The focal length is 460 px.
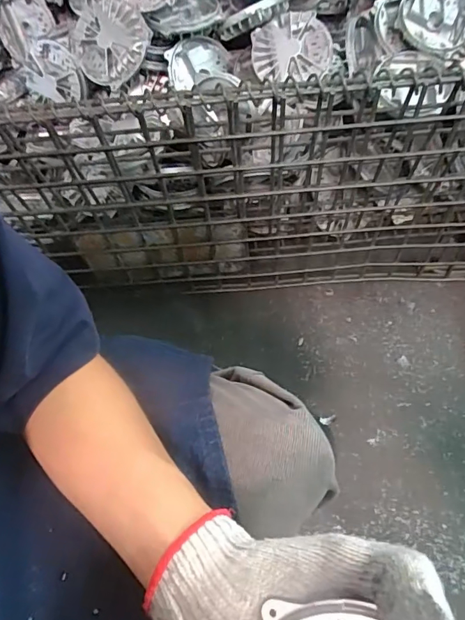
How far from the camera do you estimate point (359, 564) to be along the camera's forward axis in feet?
0.695

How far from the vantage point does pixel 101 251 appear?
2.320ft

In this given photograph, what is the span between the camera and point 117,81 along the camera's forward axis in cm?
64.0

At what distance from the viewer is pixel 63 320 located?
0.352 meters

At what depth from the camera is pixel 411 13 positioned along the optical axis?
25.11 inches

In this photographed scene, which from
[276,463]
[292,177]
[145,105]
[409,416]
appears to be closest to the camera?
[276,463]

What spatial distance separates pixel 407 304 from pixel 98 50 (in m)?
0.674

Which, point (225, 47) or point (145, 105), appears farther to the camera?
point (225, 47)

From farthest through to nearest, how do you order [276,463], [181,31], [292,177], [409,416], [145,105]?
[409,416] → [292,177] → [181,31] → [145,105] → [276,463]

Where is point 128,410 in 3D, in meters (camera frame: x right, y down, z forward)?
(-0.075, 0.072, 0.338)

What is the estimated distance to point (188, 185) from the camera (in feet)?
2.241

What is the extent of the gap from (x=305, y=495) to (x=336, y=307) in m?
0.610

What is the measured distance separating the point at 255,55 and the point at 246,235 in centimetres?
25.1

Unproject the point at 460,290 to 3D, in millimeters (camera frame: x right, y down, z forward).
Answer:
(438, -39, 878)

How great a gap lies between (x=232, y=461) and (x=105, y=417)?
0.306 feet

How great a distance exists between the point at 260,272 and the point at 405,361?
319 millimetres

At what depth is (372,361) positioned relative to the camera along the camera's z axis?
2.766ft

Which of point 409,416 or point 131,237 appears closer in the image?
point 131,237

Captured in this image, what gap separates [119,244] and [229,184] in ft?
0.608

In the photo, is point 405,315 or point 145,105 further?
point 405,315

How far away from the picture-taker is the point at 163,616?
24.5 cm

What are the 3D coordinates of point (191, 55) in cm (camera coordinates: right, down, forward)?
(-5.8, -36.4, 65.7)

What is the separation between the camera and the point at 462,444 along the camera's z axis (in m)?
0.783
